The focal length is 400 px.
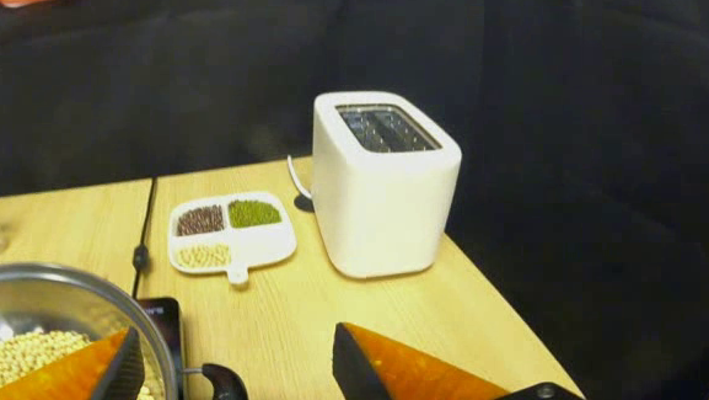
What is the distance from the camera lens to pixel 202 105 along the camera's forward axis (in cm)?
60.6

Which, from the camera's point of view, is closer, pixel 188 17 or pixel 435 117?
pixel 188 17

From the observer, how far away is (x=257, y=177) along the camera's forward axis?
0.597 meters

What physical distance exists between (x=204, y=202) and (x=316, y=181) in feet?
0.538

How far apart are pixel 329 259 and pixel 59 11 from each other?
0.579 meters

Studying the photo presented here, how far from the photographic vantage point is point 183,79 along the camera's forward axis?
568 millimetres

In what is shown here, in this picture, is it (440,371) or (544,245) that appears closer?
(440,371)

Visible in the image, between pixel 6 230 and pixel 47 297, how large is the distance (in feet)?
1.134

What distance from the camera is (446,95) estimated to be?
780 millimetres

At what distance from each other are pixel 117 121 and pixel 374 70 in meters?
0.473

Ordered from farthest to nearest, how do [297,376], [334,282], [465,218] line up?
[465,218], [334,282], [297,376]

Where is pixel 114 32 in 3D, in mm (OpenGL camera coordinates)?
(-358, 298, -474)

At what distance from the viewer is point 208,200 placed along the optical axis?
0.516m

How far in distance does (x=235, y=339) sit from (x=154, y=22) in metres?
0.528

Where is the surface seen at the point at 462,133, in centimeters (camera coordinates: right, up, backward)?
(25.0, 15.8, -85.3)

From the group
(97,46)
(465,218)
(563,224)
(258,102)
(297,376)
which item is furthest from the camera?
(465,218)

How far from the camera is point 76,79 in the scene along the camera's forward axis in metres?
0.486

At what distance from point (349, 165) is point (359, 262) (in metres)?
0.122

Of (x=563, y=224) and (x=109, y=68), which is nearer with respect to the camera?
(x=109, y=68)

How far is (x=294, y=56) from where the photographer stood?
2.037 feet

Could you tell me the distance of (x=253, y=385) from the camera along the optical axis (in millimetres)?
295

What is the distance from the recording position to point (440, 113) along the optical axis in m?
0.800

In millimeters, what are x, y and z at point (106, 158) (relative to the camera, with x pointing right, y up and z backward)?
(-431, 79, -585)
